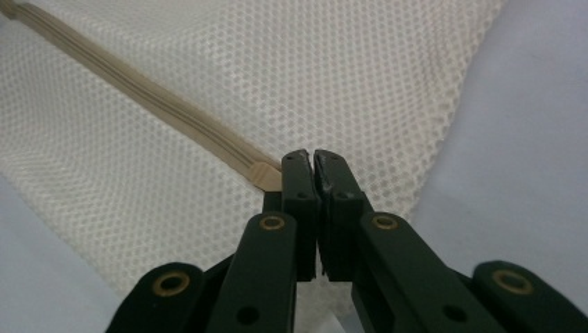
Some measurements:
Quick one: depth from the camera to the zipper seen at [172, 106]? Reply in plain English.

The range from the camera to the zipper seen at [172, 106] is 153 millimetres.

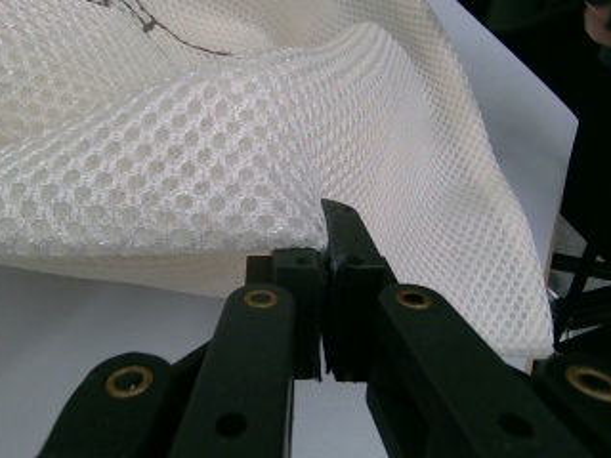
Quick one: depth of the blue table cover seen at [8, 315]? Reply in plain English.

The range from the camera to the blue table cover seen at [8, 315] is 132 millimetres.

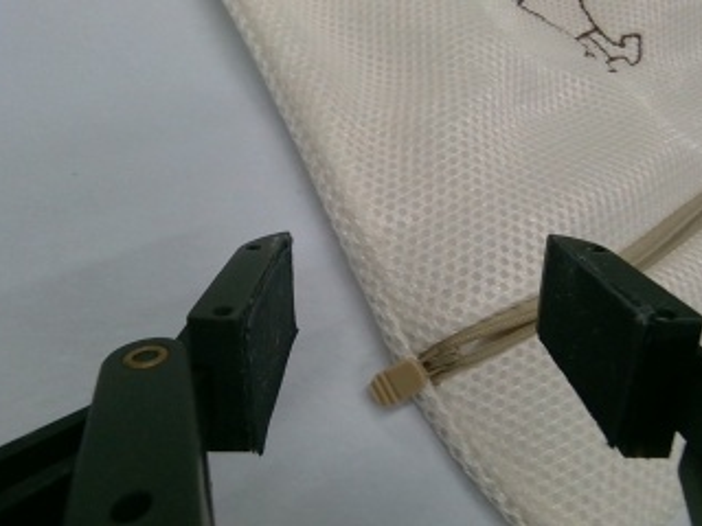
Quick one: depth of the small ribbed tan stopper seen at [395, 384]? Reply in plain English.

The range from the camera to the small ribbed tan stopper seen at [395, 384] is 155 millimetres.

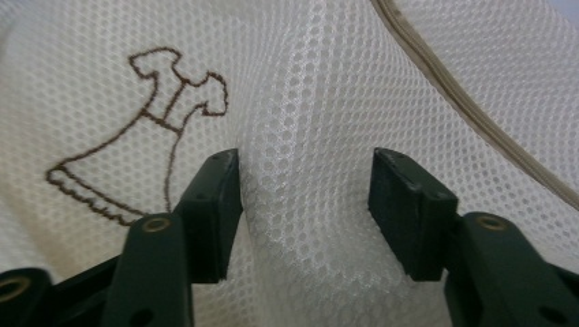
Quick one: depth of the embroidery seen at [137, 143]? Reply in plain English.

The range from the camera to the embroidery seen at [137, 143] is 148 millimetres.

